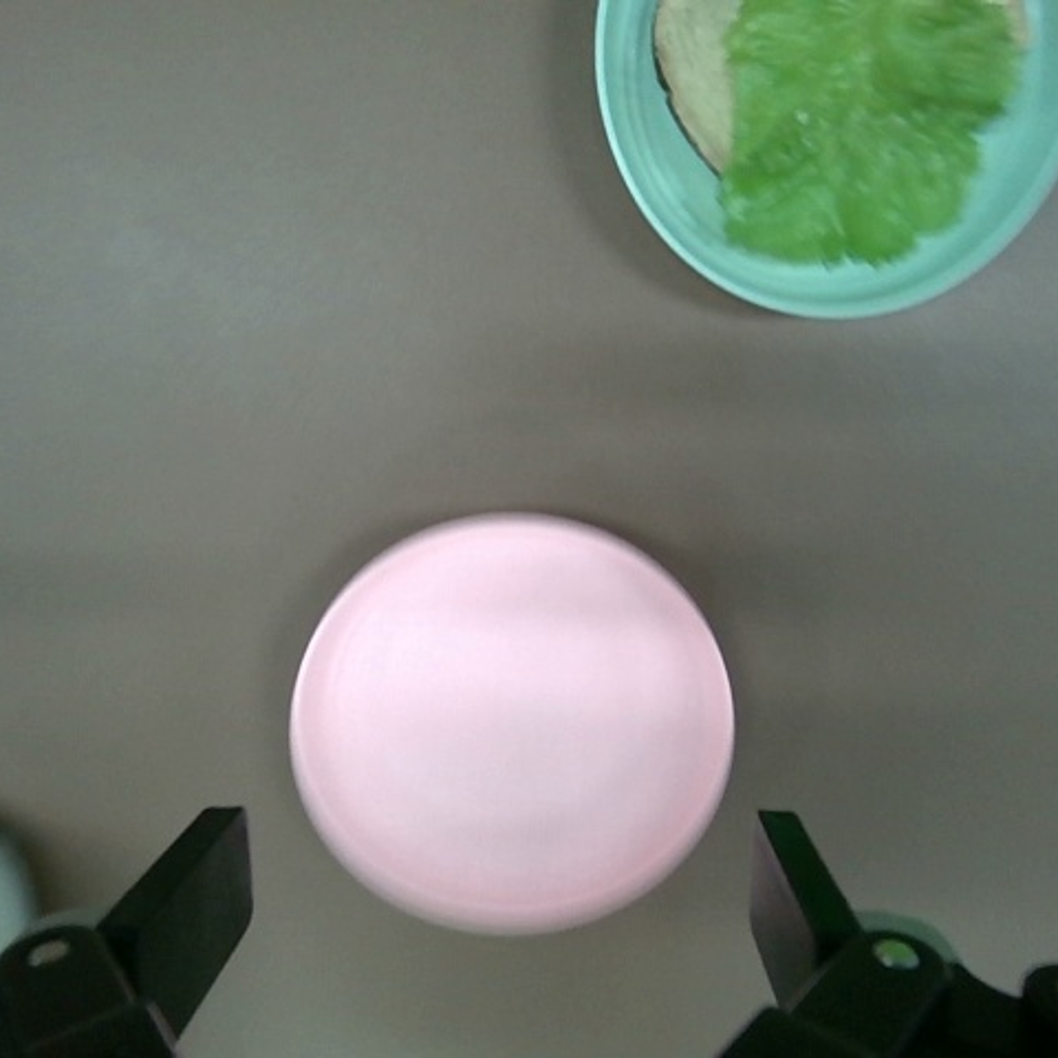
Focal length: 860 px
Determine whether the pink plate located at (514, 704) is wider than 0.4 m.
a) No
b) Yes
a
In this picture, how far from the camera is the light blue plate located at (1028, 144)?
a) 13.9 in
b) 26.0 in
a
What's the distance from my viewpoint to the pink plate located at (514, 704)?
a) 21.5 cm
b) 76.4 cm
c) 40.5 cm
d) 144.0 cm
c
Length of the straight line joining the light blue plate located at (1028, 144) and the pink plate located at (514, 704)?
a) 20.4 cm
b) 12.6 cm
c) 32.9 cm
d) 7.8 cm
c
